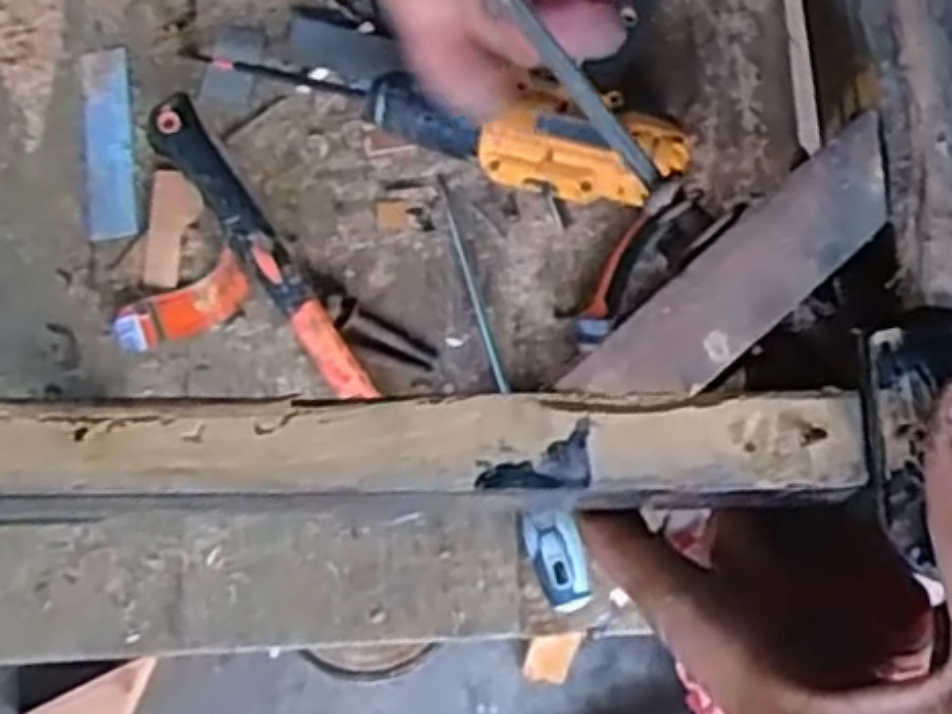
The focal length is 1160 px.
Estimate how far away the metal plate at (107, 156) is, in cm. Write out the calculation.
Endpoints: (107, 48), (114, 241)
Real size ≈ 12.0 cm
Apparent size = √((114 − 107)² + (241 − 48)²) = 193 px
Depth = focal length × real size / apparent size = 1160 × 12.0 / 193 = 72.1 cm
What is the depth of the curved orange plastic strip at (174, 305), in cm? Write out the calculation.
Endpoints: (119, 346), (246, 274)
Real size ≈ 8.6 cm
Apparent size = √((246 − 119)² + (346 − 274)²) = 146 px
Depth = focal length × real size / apparent size = 1160 × 8.6 / 146 = 68.3 cm
